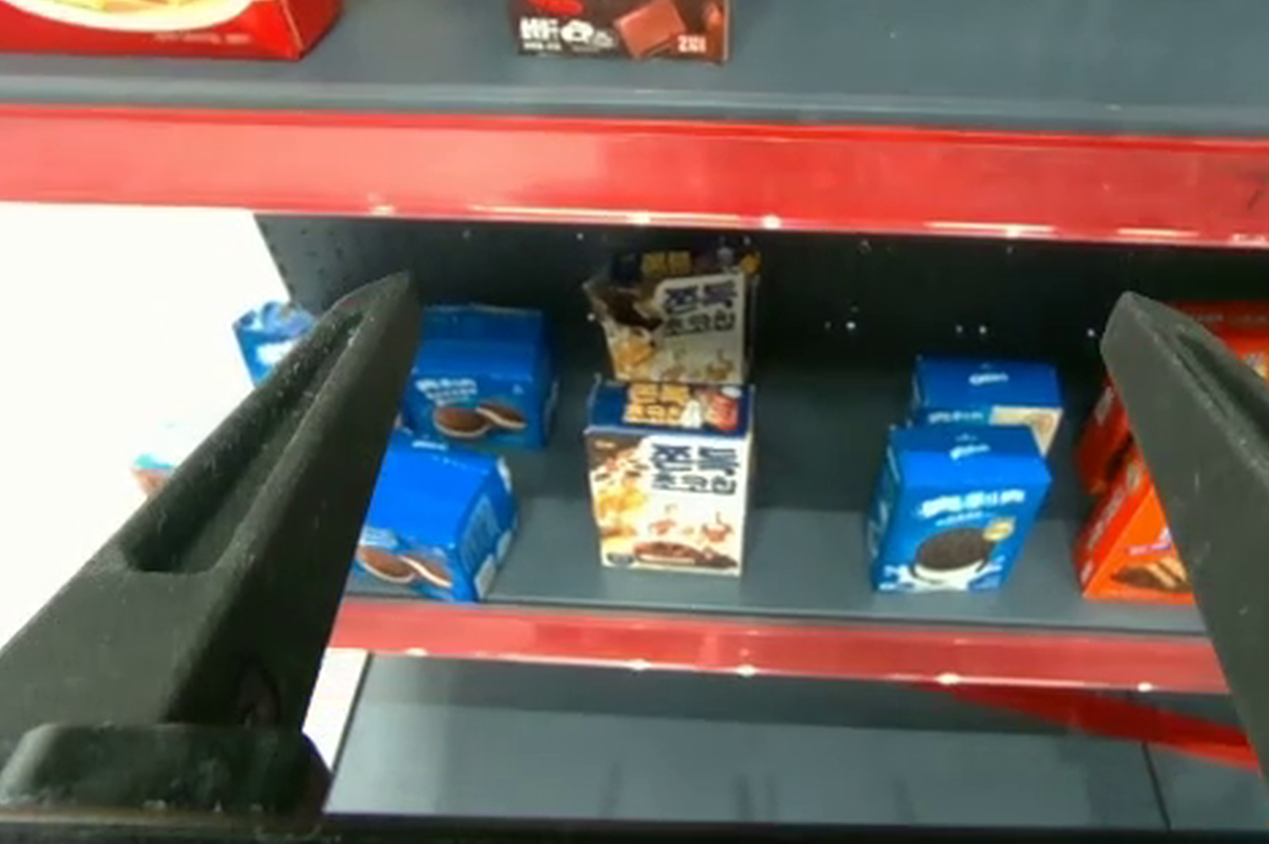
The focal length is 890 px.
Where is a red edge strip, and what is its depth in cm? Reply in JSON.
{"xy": [578, 172], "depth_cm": 32.7}
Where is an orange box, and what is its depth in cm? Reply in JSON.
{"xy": [1256, 328], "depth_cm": 54.9}
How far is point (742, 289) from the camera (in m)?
0.614
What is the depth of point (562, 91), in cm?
33.0
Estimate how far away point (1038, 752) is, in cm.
86.9
